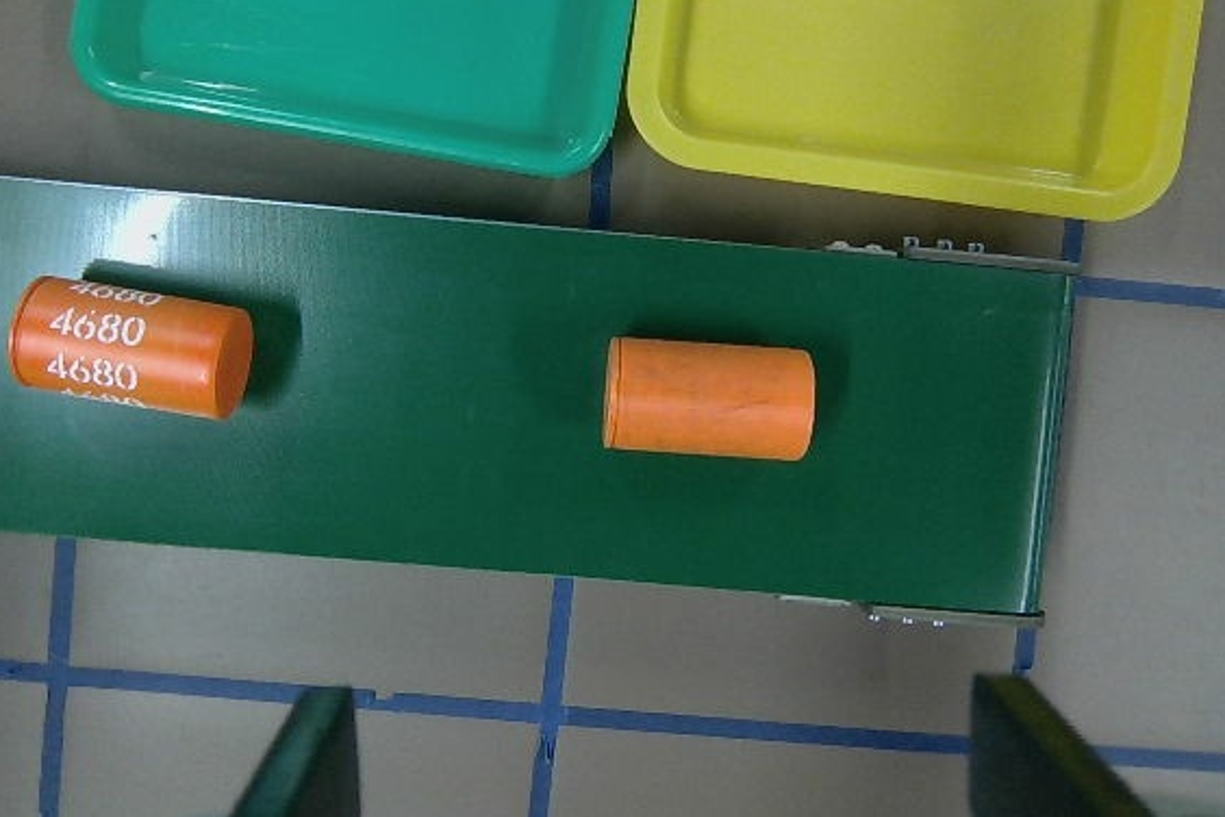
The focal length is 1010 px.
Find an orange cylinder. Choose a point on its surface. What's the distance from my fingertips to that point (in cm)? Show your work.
Where the fingertips would meet: at (656, 703), depth ≈ 16.0 cm
Orange cylinder: at (92, 340), depth ≈ 40.0 cm
Forward = object depth − fingertip depth = 40.0 − 16.0 = 24.0 cm
Right of the fingertips ≈ -20.6 cm
Down from the fingertips ≈ -5.7 cm
Distance = √(forward² + right² + down²) = √(24.0² + (-20.6)² + (-5.7)²) = 32.1 cm
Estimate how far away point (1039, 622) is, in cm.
44.2
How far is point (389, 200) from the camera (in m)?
0.494
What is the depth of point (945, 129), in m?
0.497
